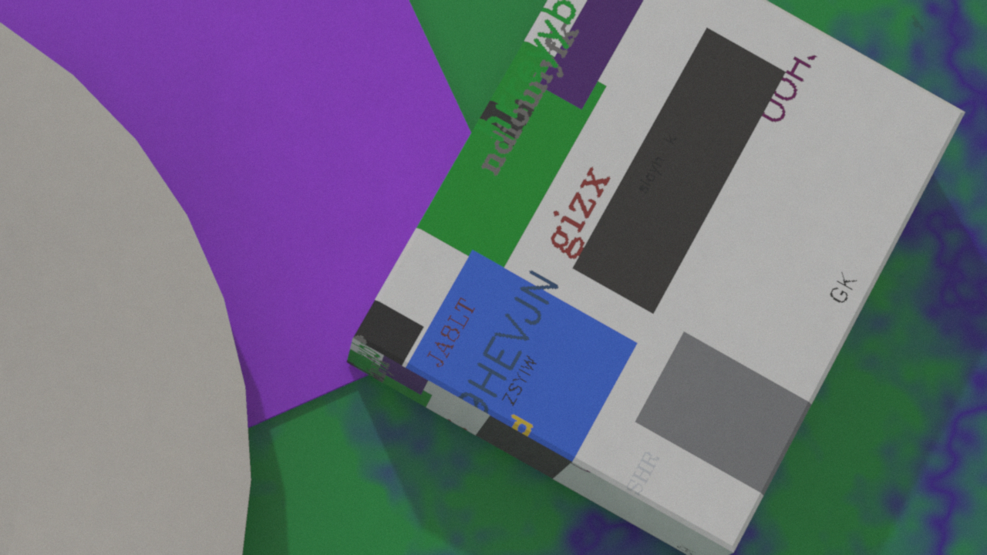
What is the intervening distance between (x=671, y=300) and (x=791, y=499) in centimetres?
5.1

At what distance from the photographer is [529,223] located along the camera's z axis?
16.60 inches

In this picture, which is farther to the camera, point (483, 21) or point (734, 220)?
point (483, 21)

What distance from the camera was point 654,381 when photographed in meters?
0.418

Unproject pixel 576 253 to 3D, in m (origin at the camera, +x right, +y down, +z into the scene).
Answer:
(0.014, -0.004, 0.421)

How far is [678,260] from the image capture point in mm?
423

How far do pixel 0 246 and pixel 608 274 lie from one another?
10.8 cm

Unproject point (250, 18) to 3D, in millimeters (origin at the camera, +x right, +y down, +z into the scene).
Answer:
(-45, -48, 453)

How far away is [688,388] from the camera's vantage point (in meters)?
0.419

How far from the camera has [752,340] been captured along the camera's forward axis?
42.2 cm

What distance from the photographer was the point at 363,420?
1.452 ft

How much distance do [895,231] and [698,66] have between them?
0.149 ft

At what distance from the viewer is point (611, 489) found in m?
0.420

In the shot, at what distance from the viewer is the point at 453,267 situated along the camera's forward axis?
0.419 meters

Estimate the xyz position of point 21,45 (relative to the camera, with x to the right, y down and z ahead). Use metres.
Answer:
(-0.084, -0.041, 0.433)

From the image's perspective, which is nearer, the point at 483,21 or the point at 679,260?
the point at 679,260

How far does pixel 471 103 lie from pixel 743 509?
9.5 centimetres

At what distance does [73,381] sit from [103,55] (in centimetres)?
6.3

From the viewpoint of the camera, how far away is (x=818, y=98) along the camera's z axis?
16.98 inches

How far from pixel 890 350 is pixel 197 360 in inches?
5.10
